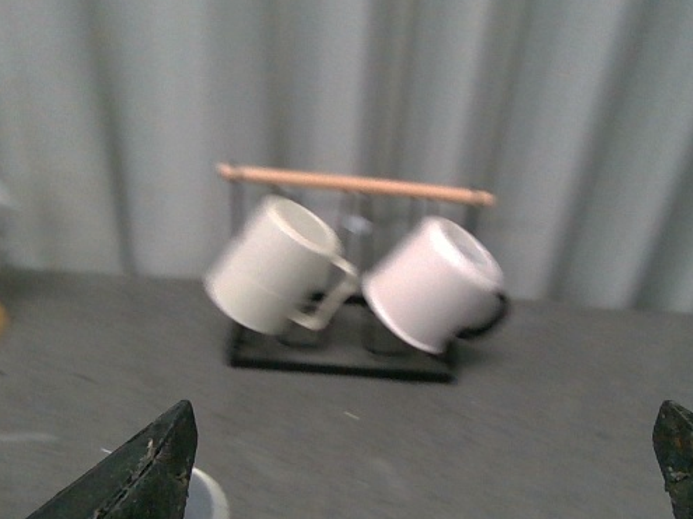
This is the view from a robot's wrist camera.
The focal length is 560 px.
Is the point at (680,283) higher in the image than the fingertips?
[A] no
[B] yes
[B] yes
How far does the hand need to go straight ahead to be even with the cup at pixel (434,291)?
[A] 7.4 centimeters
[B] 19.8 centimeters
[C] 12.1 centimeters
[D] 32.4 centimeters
[D] 32.4 centimeters
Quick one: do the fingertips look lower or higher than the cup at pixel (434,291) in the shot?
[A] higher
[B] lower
[B] lower
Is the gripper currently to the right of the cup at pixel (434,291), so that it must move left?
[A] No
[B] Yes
[A] No
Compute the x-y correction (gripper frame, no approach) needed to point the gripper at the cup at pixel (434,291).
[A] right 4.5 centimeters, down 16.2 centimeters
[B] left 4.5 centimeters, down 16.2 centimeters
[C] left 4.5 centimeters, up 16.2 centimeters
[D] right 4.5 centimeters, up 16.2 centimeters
[A] right 4.5 centimeters, down 16.2 centimeters
